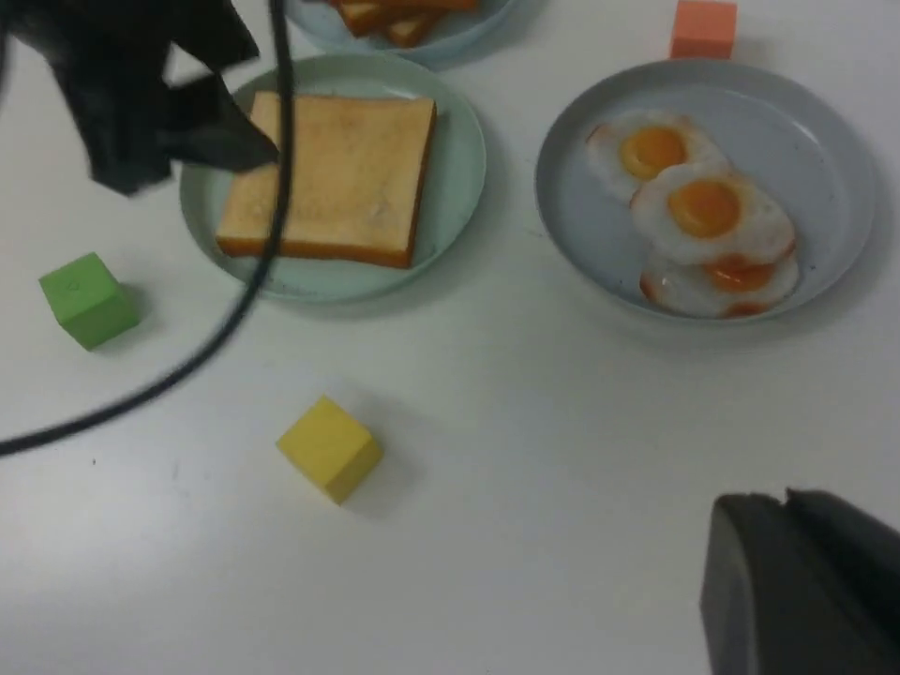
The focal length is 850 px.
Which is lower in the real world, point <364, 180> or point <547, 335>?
point <547, 335>
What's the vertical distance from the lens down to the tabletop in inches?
16.5
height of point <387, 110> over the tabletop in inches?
0.9
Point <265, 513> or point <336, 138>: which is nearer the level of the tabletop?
point <265, 513>
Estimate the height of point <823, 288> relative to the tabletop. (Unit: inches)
0.6
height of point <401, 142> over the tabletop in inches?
0.9
